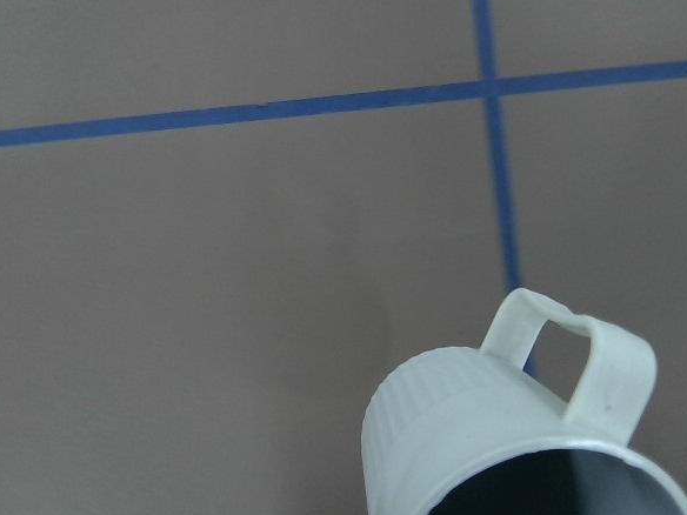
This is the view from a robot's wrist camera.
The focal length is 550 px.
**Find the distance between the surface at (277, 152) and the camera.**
Around 31.8 cm.

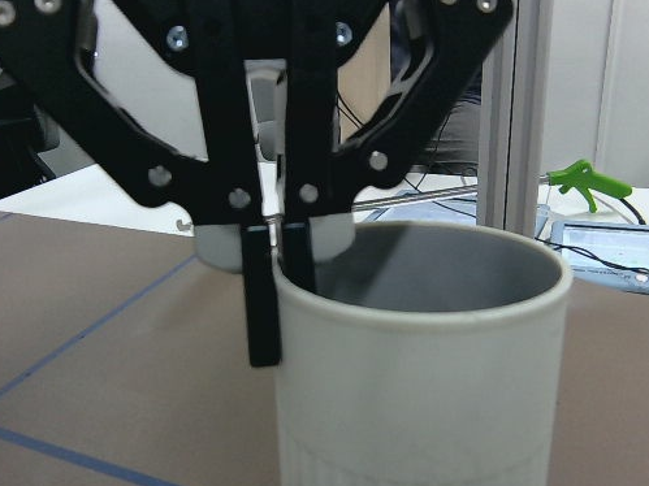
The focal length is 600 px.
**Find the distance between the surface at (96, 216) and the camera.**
Around 126.7 cm.

